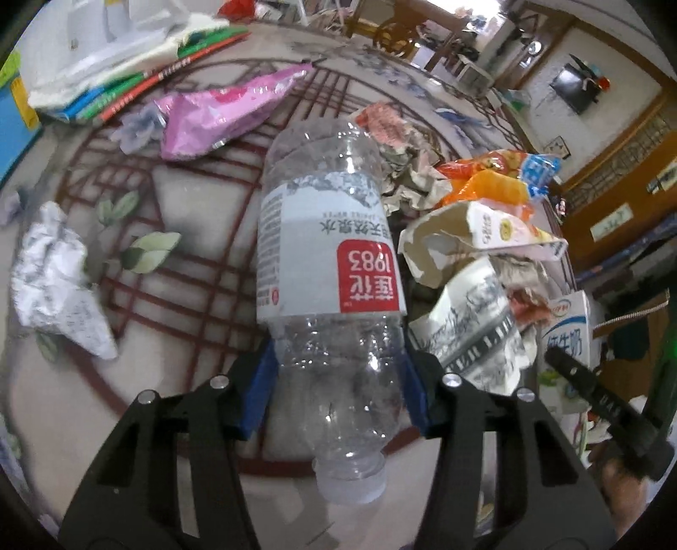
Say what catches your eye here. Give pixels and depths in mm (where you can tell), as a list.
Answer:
- orange snack bag [495, 182]: 184 mm
- crumpled white paper [55, 271]
- clear plastic bottle [330, 262]
- torn box [478, 237]: 128 mm
- pink wrapper [220, 110]: 149 mm

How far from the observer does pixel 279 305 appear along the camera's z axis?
8.5 centimetres

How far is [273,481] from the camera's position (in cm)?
10.1

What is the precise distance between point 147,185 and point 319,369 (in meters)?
0.172

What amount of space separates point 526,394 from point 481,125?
50.9cm

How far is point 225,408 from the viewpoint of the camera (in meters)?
0.066

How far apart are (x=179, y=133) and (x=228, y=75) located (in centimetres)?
16.0

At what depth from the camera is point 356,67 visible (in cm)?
32.3

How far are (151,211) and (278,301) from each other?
0.417ft

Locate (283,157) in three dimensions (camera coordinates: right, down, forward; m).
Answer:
(-0.024, -0.049, 0.110)

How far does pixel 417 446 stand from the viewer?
0.132 meters

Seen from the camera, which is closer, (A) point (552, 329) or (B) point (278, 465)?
(B) point (278, 465)

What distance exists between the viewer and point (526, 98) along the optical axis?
88.90 inches

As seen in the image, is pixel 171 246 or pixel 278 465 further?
pixel 171 246

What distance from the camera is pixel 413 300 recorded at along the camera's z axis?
17.6cm

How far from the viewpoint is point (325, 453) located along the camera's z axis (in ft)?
0.256

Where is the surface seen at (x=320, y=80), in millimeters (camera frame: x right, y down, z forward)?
(-21, -233, 268)

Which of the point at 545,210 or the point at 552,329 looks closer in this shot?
the point at 552,329
